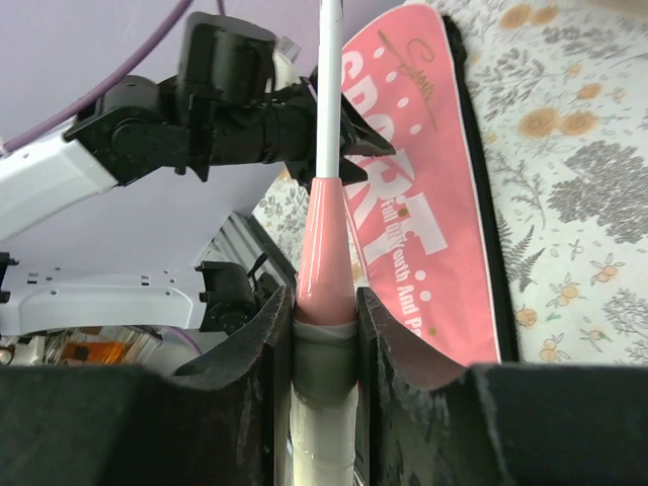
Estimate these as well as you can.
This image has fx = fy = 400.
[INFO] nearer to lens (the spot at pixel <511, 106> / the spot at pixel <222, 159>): The spot at pixel <222, 159>.
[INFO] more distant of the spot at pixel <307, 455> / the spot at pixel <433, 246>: The spot at pixel <433, 246>.
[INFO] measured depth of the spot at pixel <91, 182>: 321 millimeters.
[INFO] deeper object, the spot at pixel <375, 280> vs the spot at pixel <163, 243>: The spot at pixel <163, 243>.
